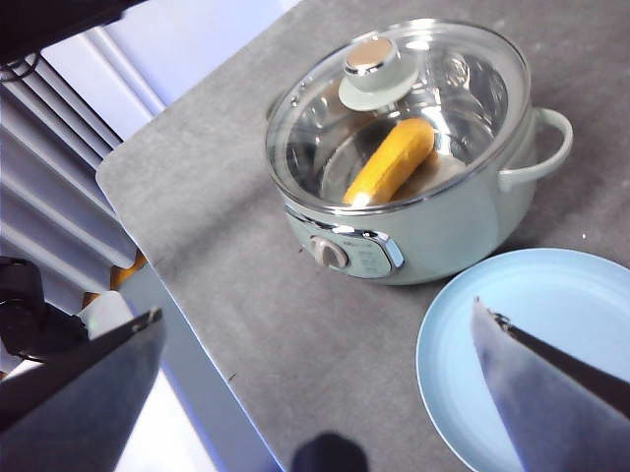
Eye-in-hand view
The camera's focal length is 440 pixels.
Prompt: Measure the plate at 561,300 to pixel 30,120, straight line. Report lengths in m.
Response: In the real scene, the plate at 561,300 and pixel 30,120 are separated by 1.497 metres, point to point.

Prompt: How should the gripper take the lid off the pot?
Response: Grasp the knob at the centre of the lid and lift straight up slowly, since the lid is see-through and may be breakable glass.

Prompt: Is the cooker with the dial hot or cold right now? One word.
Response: Unknown

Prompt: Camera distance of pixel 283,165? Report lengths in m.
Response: Pixel 283,165 is at a depth of 0.421 metres.

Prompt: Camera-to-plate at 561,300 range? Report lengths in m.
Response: The range from the camera to the plate at 561,300 is 0.377 metres.

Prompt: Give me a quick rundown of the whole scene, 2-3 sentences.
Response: A pale green electric pot with a clear lid sits on a grey tabletop, with a yellow elongated item inside it. A light blue plate is next to it at the right, partly behind a gripper finger. Past the table edge on the left there's a ribbed light-coloured surface and some dark, blurry items.

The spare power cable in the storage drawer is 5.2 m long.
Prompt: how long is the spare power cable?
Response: The spare power cable is 5.2 m long.

